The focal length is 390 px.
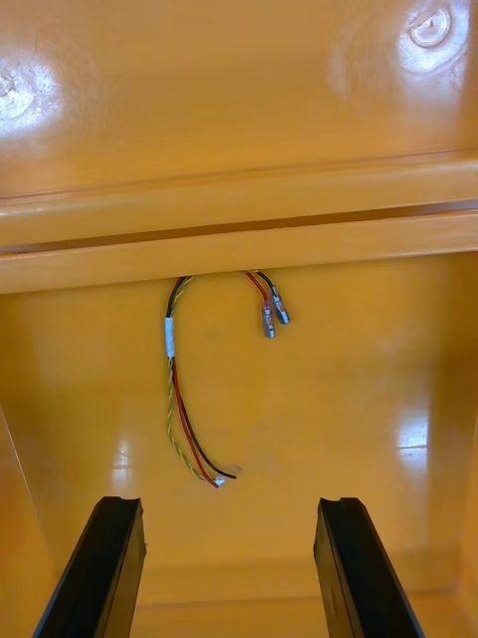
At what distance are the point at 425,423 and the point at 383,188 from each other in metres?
0.170

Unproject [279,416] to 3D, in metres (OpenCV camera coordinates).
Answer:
(0.031, 0.061, 0.247)

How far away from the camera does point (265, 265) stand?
15.3 cm

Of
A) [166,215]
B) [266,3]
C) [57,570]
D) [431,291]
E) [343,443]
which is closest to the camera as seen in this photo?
[166,215]

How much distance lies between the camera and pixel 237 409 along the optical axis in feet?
0.806

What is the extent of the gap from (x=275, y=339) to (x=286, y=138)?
10.8 cm

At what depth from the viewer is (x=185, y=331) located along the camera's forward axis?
0.753 ft

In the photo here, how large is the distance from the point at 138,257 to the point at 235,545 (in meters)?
0.231

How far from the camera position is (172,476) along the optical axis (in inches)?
10.31

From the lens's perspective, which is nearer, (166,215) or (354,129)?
(166,215)

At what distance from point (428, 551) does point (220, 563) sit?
0.152m

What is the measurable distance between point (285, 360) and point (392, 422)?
8.2 cm

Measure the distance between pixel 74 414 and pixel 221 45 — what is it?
220mm

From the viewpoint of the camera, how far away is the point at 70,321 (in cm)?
22.7

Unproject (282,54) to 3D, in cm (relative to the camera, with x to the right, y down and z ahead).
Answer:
(2.4, -12.5, 18.4)

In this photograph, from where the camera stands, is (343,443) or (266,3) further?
(343,443)

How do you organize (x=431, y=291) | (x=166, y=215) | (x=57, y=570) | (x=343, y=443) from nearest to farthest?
(x=166, y=215)
(x=431, y=291)
(x=343, y=443)
(x=57, y=570)

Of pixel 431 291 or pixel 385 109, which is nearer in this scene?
pixel 385 109

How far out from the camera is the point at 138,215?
146 millimetres

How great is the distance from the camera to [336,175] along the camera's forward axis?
142mm

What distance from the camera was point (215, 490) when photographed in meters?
0.266

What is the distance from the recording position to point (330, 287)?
0.221 m

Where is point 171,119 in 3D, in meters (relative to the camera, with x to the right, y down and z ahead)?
(-0.029, -0.098, 0.193)
